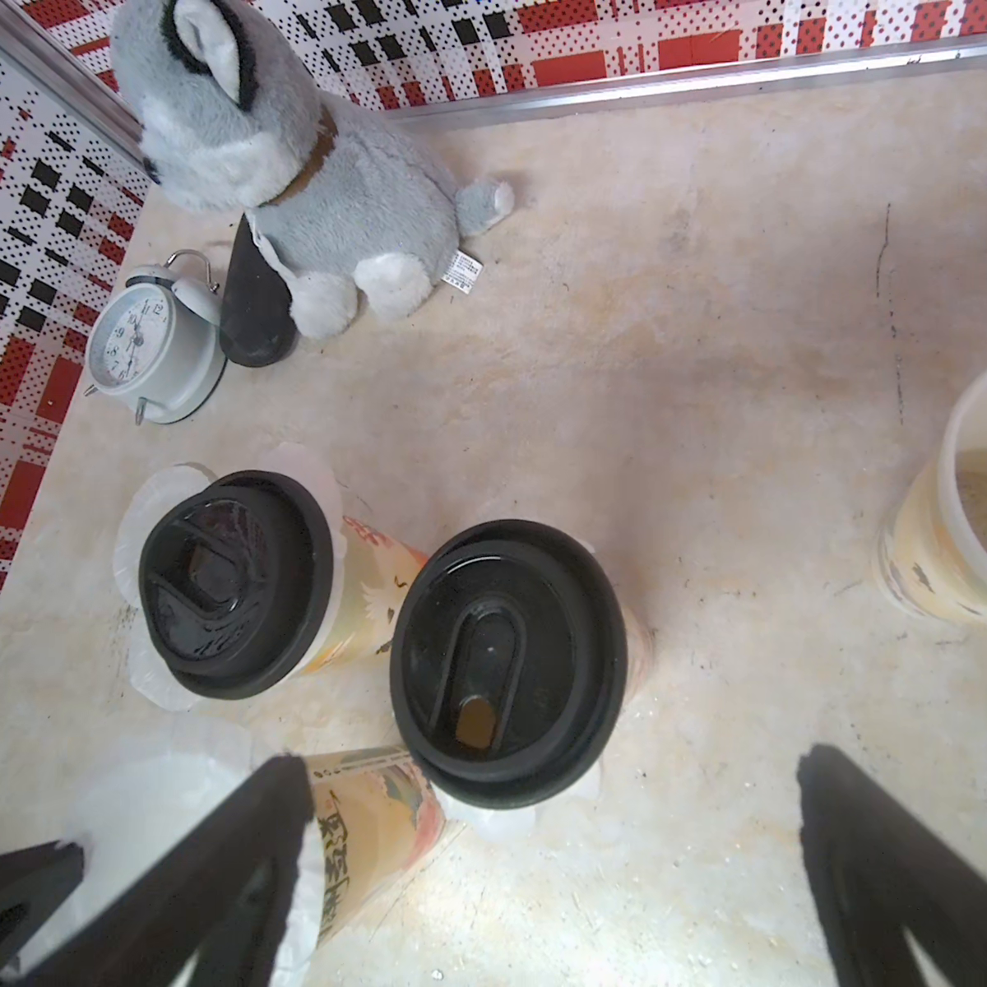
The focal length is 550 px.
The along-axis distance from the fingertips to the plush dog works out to 32.6 centimetres.
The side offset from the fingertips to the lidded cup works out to 1.3 centimetres to the left.
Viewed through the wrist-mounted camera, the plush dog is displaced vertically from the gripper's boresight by 11.1 centimetres up.
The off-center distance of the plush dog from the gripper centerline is 16.7 centimetres to the left.
